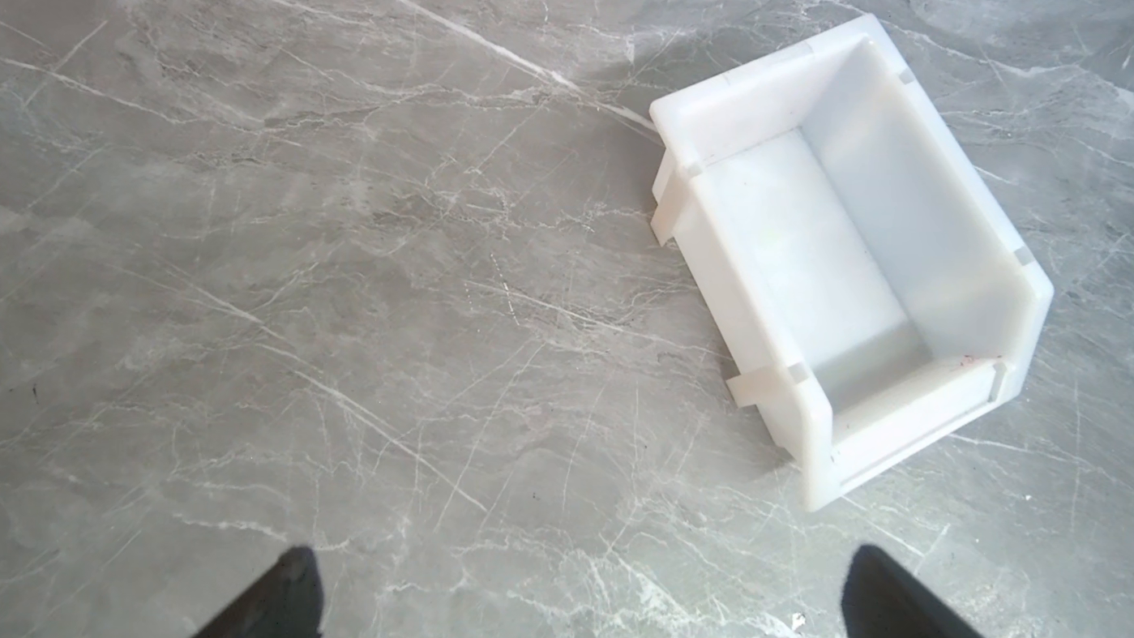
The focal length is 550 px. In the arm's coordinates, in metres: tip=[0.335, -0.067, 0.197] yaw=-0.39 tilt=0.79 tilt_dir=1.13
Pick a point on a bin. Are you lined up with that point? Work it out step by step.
Bin: at (752, 80)
Spot straight below the gripper: (575, 501)
Error right in the picture ≈ 0.079 m
Error up in the picture ≈ 0.172 m
Picture right, in the arm's axes = (cos(yaw), sin(yaw)) = (cos(-0.39), sin(-0.39)) = (0.925, -0.380)
Picture up, in the arm's axes = (-sin(yaw), cos(yaw)) = (0.380, 0.925)
Move = error right × picture right + error up × picture up = 0.079 × (0.925, -0.380) + 0.172 × (0.380, 0.925) = (0.138, 0.129) m
New position = tip + move = (0.335, -0.067) + (0.138, 0.129) = (0.473, 0.062) m
Length of the move = √(0.138² + 0.129²) = 0.189 m
Lined up (within 0.02 m)? 0.189 ≥ 0.02, so no
